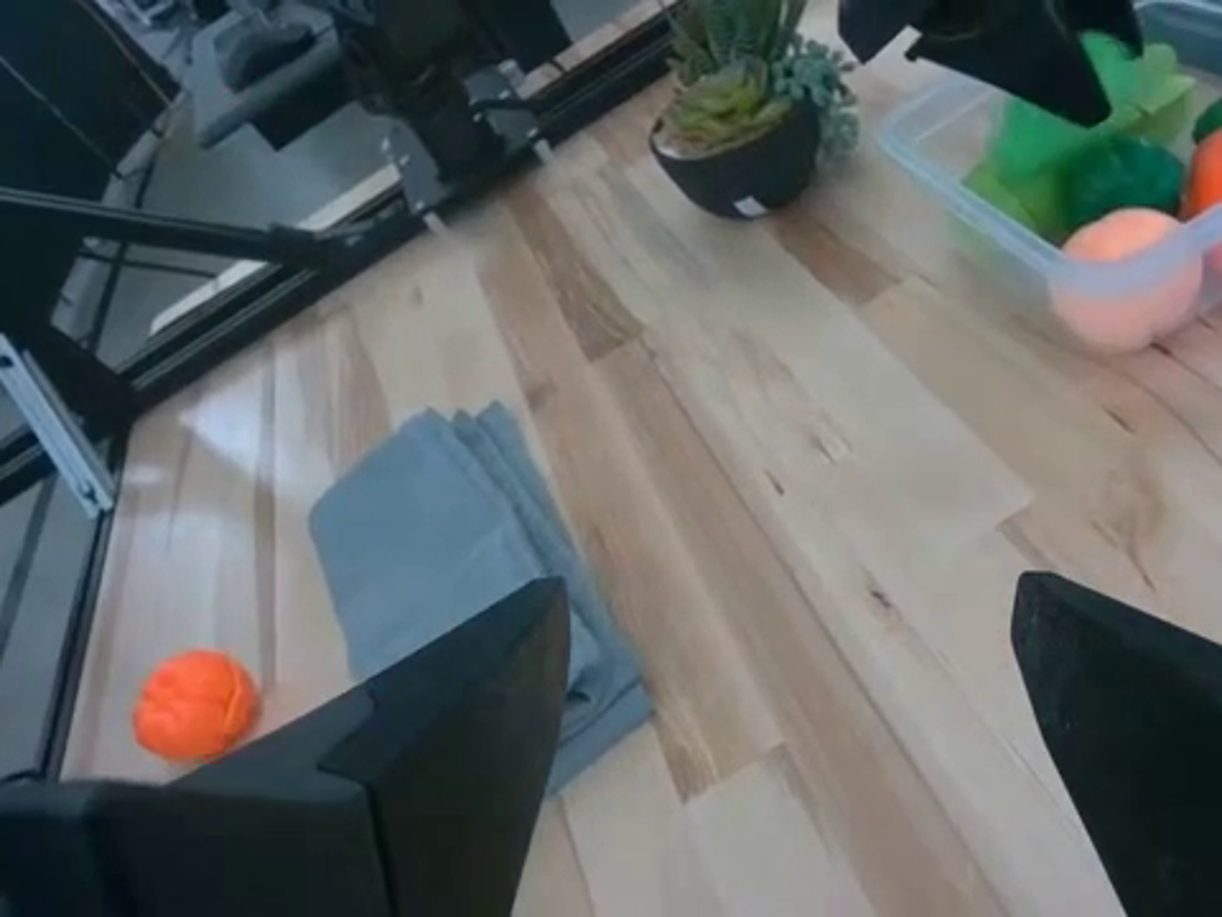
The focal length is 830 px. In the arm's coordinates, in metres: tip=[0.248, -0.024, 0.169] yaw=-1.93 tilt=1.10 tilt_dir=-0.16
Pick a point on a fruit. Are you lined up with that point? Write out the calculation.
Fruit: at (1116, 322)
Spot straight below the gripper: (983, 914)
Offset right in the image ≈ 0.093 m
Offset up in the image ≈ 0.193 m
Image right, in the arm's axes = (cos(yaw), sin(yaw)) = (cos(-1.93), sin(-1.93)) = (-0.352, -0.936)
Image up, in the arm's axes = (-sin(yaw), cos(yaw)) = (0.936, -0.352)
Move = offset right × image right + offset up × image up = 0.093 × (-0.352, -0.936) + 0.193 × (0.936, -0.352) = (0.148, -0.155) m
Goal = tip + move = (0.248, -0.024) + (0.148, -0.155) = (0.396, -0.179) m
Length of the move = √(0.148² + (-0.155)²) = 0.214 m
Lined up (within 0.02 m)? 0.214 ≥ 0.02, so no
